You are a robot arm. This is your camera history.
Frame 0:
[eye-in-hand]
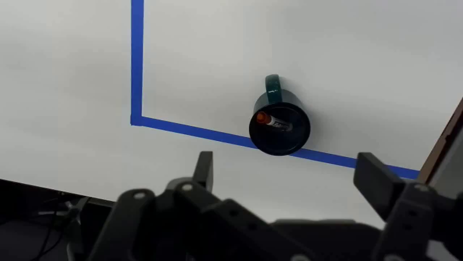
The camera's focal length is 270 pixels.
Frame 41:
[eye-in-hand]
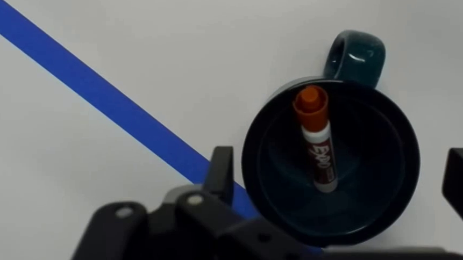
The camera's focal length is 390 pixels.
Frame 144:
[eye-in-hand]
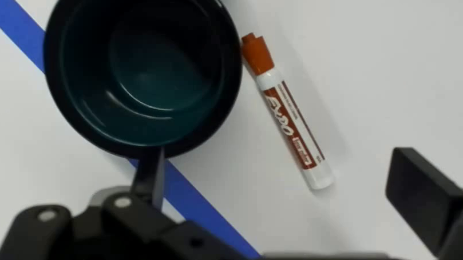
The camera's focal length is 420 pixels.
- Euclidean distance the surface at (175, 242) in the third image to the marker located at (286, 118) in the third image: 21.2 cm.
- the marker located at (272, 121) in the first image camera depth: 45.1 cm.
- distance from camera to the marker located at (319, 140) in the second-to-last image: 22.9 cm.
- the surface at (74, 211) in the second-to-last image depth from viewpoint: 34.9 cm.
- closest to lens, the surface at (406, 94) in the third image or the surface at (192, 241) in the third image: The surface at (192, 241) in the third image.
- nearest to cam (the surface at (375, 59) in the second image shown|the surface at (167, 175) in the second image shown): The surface at (375, 59) in the second image shown.
